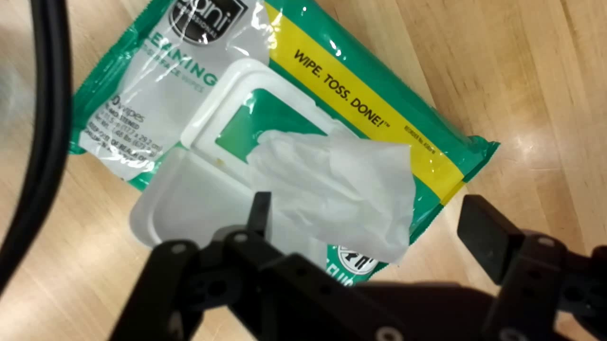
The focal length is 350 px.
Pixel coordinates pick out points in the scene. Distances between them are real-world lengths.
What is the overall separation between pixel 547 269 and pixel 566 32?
9.39 inches

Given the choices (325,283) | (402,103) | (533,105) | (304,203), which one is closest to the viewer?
(325,283)

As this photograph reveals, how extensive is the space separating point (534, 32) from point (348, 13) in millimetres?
137

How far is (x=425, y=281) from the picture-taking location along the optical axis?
297mm

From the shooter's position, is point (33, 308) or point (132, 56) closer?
point (132, 56)

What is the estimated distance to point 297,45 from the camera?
186mm

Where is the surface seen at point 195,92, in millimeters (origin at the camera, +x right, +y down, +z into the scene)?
(-57, -41, 183)

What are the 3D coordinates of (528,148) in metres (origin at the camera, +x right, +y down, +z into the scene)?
(0.177, -0.017, 0.274)

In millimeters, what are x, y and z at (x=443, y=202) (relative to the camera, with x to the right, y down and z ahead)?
(94, 21, 234)

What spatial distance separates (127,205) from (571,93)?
0.343 m

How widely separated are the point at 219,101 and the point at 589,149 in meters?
0.292

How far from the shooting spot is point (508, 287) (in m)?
0.087

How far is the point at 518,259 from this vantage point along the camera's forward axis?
9.9 cm

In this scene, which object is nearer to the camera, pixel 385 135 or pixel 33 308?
pixel 385 135

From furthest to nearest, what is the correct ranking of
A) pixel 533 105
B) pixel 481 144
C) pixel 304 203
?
pixel 533 105
pixel 481 144
pixel 304 203

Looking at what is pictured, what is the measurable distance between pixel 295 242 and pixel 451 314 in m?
0.125

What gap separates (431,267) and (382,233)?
151 millimetres

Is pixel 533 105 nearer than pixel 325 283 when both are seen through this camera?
No

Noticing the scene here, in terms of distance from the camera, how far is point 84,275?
26.5cm

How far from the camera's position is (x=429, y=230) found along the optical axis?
284mm

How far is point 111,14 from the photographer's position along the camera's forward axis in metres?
0.218

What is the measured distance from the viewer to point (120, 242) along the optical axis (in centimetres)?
26.0

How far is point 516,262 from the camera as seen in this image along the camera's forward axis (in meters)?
0.098
